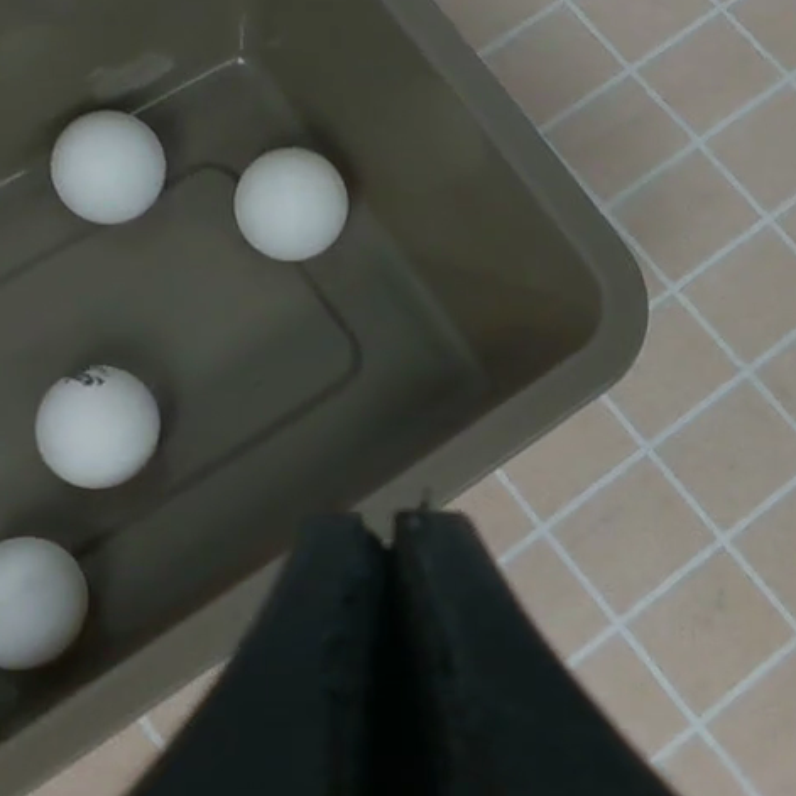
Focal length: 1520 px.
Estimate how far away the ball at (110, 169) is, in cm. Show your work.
Actual span ≈ 3.9 cm
Endpoints: (67, 126), (147, 206)
Span in the image = √((147 - 67)² + (206 - 126)²) = 113 px
Distance = focal length · actual span / span in the image = 1520 · 3.9 / 113 = 52.5 cm
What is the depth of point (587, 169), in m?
0.574
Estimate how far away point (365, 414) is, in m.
0.531
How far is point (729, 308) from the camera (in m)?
0.556
